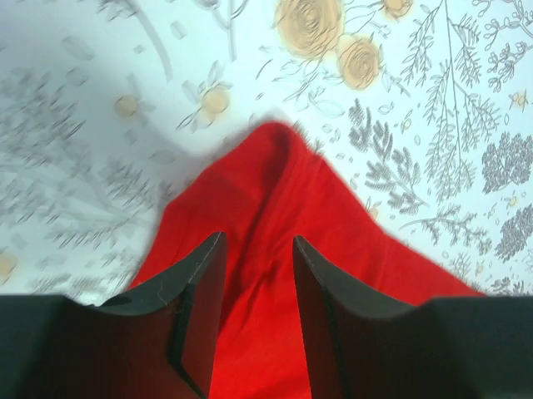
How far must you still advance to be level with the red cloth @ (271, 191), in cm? 4.3
